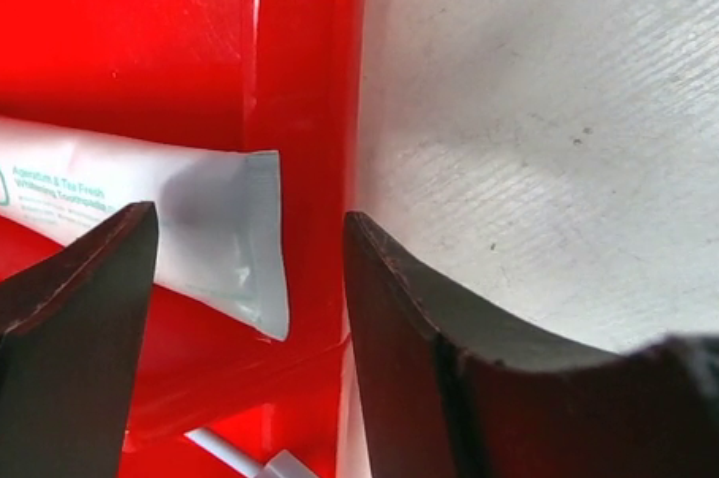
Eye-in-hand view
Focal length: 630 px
Measured from the fingertips, the white toothpaste tube located at column 51, row 178 is 2.7 inches away.
